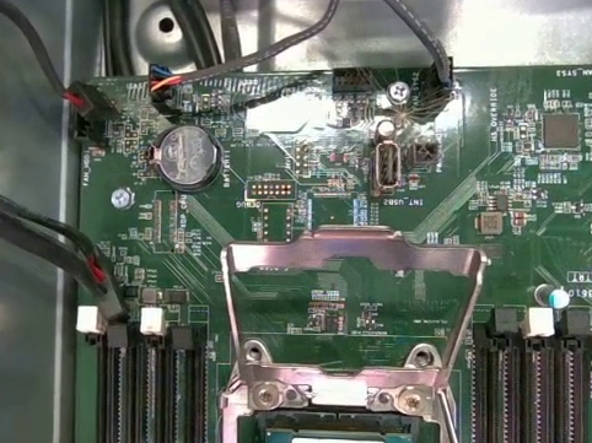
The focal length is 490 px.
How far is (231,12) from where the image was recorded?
189 millimetres

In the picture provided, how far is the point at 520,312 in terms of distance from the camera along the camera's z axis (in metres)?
0.147

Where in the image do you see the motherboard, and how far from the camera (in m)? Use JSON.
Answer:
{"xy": [491, 165], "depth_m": 0.164}

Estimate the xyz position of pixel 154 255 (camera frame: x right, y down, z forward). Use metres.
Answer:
(-0.049, 0.012, 0.166)

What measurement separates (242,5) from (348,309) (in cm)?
12.1

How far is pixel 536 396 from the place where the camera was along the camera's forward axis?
153mm

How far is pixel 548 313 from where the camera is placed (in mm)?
142

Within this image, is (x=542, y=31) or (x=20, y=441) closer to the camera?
(x=20, y=441)

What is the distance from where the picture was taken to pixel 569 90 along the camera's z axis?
0.165m

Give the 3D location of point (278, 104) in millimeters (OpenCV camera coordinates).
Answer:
(-6, -40, 169)

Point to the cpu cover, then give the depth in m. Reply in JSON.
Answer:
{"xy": [356, 312], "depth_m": 0.161}

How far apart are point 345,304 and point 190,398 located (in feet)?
0.198

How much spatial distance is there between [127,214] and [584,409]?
6.28 inches

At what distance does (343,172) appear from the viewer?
0.544 feet

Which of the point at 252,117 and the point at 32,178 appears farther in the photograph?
the point at 252,117

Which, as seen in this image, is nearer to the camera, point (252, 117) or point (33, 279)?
point (33, 279)

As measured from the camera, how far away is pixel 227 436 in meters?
0.158

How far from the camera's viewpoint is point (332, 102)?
0.551 ft

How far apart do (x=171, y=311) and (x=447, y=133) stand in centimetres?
11.0
